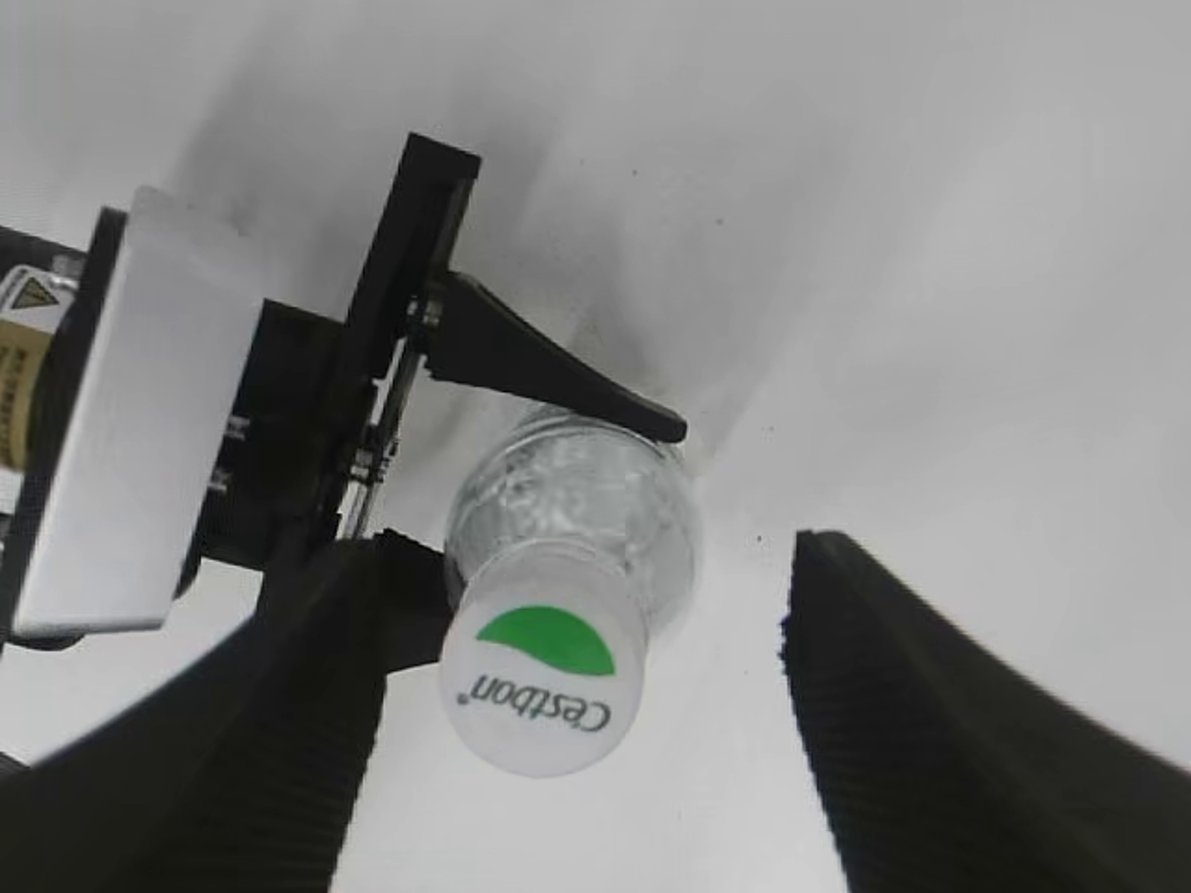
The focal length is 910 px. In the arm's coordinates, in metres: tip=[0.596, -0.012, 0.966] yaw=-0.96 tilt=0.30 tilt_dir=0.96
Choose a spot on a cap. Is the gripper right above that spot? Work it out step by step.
Cap: at (544, 663)
Spot straight below the gripper: (602, 558)
Offset right in the picture ≈ -0.008 m
Offset up in the picture ≈ -0.013 m
Picture right, in the arm's axes = (cos(yaw), sin(yaw)) = (cos(-0.96), sin(-0.96)) = (0.574, -0.819)
Picture up, in the arm's axes = (-sin(yaw), cos(yaw)) = (0.819, 0.574)
Move = offset right × picture right + offset up × picture up = -0.008 × (0.574, -0.819) + (-0.013) × (0.819, 0.574) = (-0.015, -0.001) m
Goal = tip + move = (0.596, -0.012) + (-0.015, -0.001) = (0.581, -0.013) m
Length of the move = √((-0.015)² + (-0.001)²) = 0.015 m
Lined up (within 0.02 m)? 0.015 < 0.02, so yes
